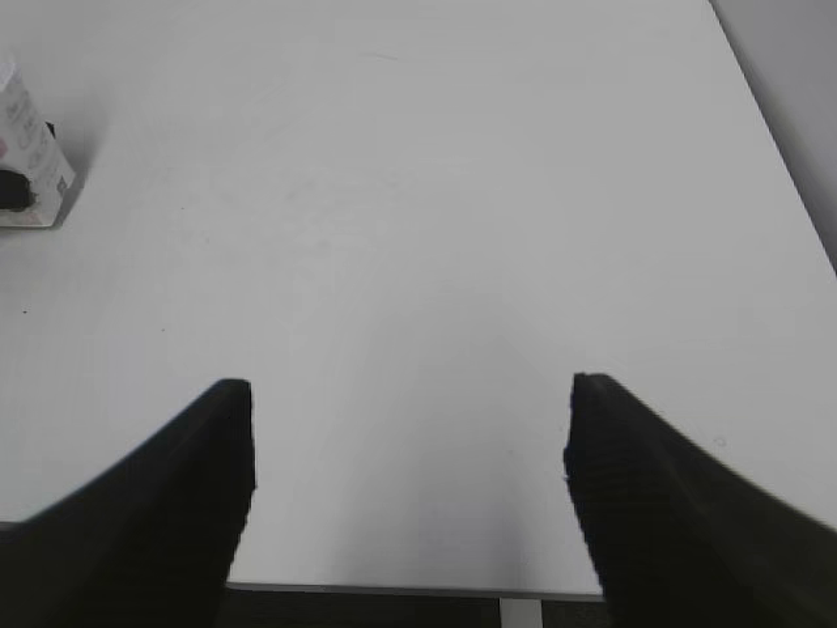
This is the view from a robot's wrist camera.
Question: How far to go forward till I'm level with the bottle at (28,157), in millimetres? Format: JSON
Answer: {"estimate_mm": 302}

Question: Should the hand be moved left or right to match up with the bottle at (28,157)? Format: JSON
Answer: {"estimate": "left"}

